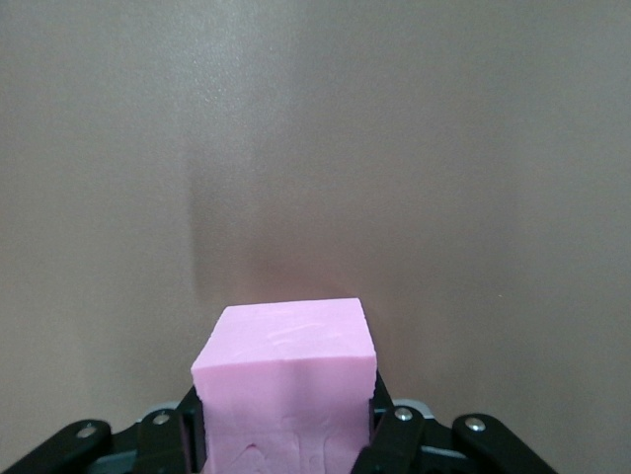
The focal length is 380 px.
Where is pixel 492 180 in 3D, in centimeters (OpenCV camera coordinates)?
(8.0, -2.6, 17.2)

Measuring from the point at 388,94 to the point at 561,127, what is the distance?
0.08m

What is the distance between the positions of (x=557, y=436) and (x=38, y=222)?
27.3 cm

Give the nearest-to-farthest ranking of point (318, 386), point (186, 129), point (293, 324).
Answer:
point (318, 386)
point (293, 324)
point (186, 129)

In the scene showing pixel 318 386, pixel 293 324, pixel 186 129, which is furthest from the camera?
pixel 186 129

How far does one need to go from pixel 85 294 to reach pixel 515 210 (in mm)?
203

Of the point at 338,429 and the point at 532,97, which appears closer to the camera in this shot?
the point at 338,429

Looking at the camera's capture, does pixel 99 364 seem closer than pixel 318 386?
No

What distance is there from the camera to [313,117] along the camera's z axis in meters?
0.17

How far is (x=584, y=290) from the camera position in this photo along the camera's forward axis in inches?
7.10

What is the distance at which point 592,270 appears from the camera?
0.18m

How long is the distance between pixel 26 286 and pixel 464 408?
0.22 m

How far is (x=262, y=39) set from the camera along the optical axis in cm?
16.2

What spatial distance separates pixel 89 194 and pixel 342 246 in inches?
4.59

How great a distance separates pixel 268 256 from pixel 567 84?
0.501 feet

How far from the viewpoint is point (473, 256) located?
0.581 ft

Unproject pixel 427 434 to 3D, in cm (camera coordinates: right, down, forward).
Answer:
(3.2, 5.6, 10.8)

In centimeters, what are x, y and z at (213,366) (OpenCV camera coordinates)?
(-3.2, 4.1, 12.0)

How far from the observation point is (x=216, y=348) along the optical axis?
0.13 meters

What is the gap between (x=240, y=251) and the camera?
17.6 cm

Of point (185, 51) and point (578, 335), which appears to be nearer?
point (185, 51)

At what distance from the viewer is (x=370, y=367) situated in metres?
0.12

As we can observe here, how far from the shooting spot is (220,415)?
12.1 cm
